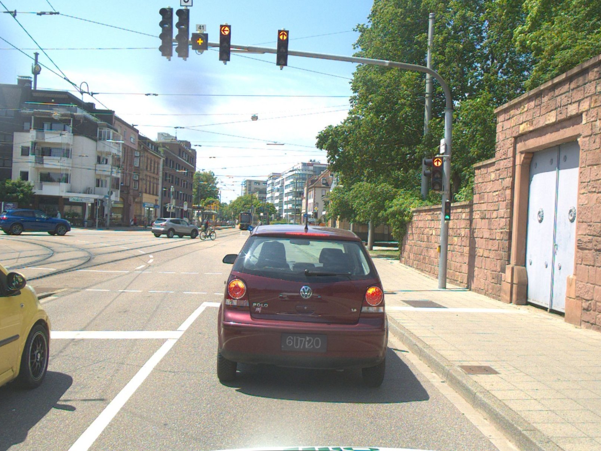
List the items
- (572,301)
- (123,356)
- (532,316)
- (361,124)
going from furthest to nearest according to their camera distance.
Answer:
1. (361,124)
2. (532,316)
3. (572,301)
4. (123,356)

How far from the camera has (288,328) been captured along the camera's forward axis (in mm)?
5273

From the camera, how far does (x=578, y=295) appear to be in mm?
9487

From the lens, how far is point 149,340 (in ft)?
24.5

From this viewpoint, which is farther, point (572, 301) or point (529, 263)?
point (529, 263)

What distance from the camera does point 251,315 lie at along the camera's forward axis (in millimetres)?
5409

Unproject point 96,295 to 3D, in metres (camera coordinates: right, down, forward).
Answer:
(-4.01, 1.30, 11.91)

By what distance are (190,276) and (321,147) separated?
14150mm

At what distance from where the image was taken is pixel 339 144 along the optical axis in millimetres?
26649

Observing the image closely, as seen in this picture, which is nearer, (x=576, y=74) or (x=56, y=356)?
(x=56, y=356)

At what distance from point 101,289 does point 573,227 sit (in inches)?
366

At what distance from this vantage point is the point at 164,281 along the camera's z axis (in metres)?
14.6

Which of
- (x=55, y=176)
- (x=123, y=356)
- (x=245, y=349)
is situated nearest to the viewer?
(x=245, y=349)

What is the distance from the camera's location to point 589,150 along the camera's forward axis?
30.6ft

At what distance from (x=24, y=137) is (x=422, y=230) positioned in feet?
204

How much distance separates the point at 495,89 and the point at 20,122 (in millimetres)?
60515

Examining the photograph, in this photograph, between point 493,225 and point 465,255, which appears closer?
point 493,225

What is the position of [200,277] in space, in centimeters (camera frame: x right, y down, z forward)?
(-264, 130, 1604)

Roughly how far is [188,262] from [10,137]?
57364mm

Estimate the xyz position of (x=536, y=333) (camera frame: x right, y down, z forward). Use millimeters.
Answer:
(3263, 1420, 8416)

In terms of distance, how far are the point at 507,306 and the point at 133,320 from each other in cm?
681

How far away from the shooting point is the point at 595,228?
29.6ft

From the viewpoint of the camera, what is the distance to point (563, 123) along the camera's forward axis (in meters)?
10.4
